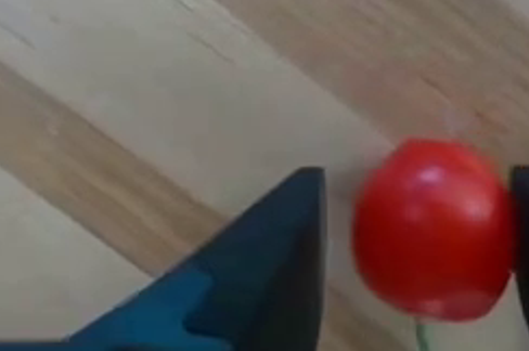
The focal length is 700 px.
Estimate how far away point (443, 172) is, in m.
0.098
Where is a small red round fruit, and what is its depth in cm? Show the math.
Location: (436, 217)
Edges: (433, 141), (433, 317)
Apparent size = 317 − 141 = 176 px
Physical size ≈ 2.5 cm
Distance = focal length × physical size / apparent size = 700 × 2.5 / 176 = 9.9 cm
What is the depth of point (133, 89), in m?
0.106
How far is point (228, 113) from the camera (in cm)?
10.7
